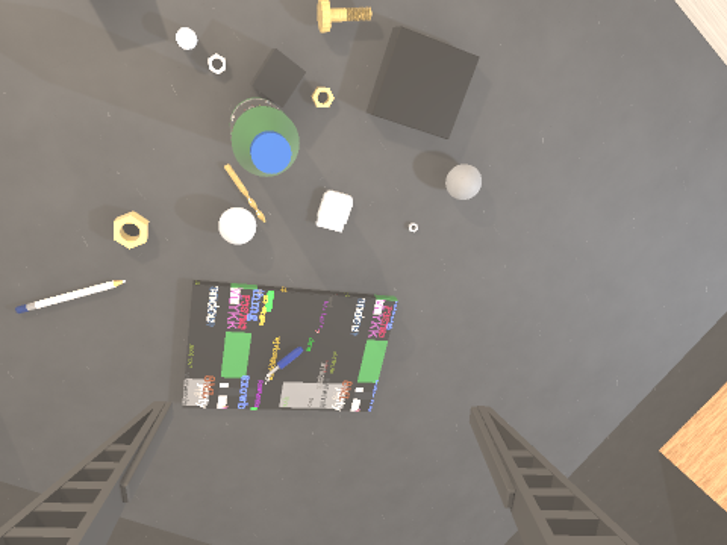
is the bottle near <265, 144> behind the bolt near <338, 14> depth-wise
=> no
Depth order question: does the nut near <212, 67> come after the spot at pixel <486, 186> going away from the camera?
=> no
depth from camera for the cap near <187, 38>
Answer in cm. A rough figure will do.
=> 45 centimetres
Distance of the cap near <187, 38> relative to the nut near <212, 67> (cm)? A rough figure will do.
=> 3 centimetres
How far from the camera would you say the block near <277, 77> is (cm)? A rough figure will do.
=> 47 centimetres
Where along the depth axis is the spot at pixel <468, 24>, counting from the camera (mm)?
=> 532 millimetres
